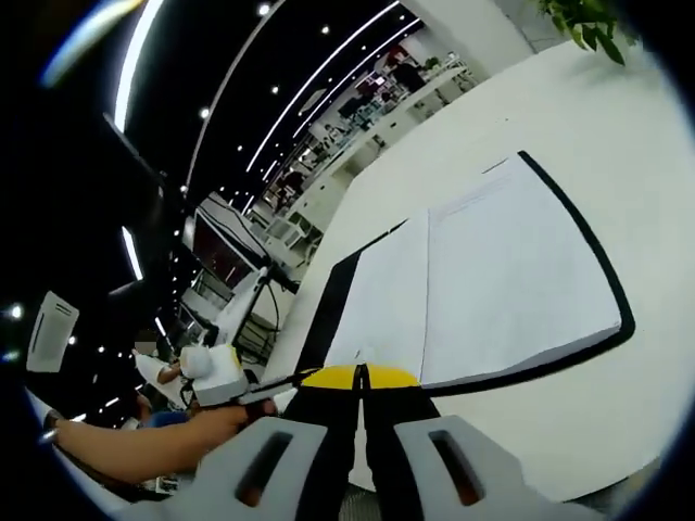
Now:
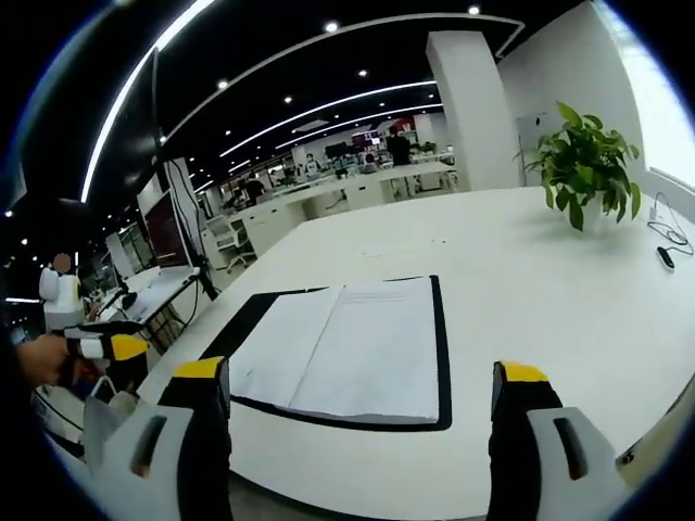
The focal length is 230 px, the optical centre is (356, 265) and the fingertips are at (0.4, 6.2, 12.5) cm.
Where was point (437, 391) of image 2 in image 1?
[607, 283]
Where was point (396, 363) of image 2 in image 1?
[541, 262]
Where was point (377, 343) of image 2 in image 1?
[504, 247]
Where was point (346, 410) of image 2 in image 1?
[505, 358]
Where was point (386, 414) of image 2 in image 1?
[561, 344]
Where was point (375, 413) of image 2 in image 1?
[548, 348]
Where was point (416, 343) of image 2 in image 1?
[550, 227]
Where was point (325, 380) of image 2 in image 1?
[458, 325]
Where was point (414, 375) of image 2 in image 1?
[570, 269]
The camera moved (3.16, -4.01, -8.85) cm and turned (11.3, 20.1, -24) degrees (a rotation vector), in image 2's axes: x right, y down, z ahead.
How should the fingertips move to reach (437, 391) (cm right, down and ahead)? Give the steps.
In image 1: (607, 283)
Lens distortion: too large to triangulate
Depth ≈ 22.5 cm
Right of the camera ≈ 9.3 cm
Down from the camera ≈ 14.5 cm
From the fingertips = (right, down, depth) − fingertips = (9.3, 14.5, 22.5) − (0.4, 6.2, 12.5) = (8.9, 8.3, 10.0) cm
Between the fingers? no
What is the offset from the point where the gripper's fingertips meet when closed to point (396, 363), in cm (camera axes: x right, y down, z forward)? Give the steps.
In image 1: (541, 262)
Lens distortion: too large to triangulate
Depth ≈ 28.1 cm
Right of the camera ≈ 5.3 cm
Down from the camera ≈ 12.8 cm
From the fingertips = (right, down, depth) − fingertips = (5.3, 12.8, 28.1) − (0.4, 6.2, 12.5) = (4.9, 6.6, 15.6) cm
Between the fingers? no
